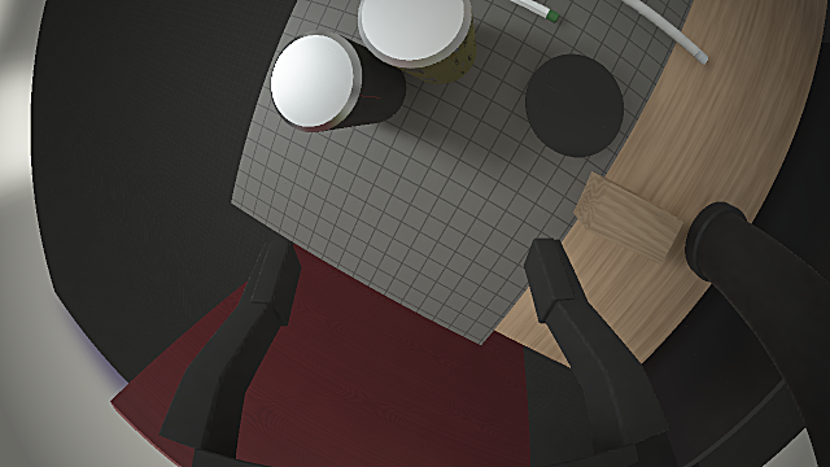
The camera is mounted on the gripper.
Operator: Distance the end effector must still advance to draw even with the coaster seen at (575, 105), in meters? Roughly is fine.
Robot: 0.18 m
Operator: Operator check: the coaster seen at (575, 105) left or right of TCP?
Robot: right
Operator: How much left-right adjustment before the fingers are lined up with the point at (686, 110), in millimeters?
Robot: 270 mm to the right
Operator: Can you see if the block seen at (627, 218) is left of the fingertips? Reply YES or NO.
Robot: NO
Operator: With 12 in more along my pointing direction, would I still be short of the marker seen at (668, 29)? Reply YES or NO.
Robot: NO
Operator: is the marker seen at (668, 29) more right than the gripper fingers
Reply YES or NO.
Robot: YES
